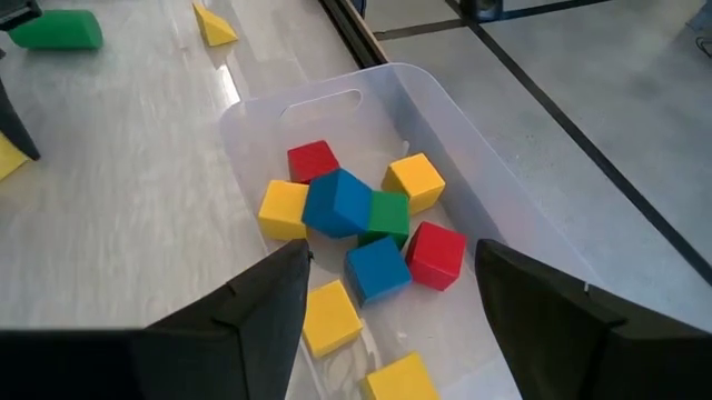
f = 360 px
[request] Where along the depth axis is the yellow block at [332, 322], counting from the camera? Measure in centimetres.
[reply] 19.7 cm
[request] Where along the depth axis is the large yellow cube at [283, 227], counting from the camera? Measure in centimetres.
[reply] 23.2 cm
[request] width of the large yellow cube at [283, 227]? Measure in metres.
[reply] 0.027 m
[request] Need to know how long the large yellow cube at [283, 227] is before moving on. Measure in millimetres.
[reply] 39 mm
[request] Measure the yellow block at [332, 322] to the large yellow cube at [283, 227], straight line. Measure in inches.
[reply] 2.7 in
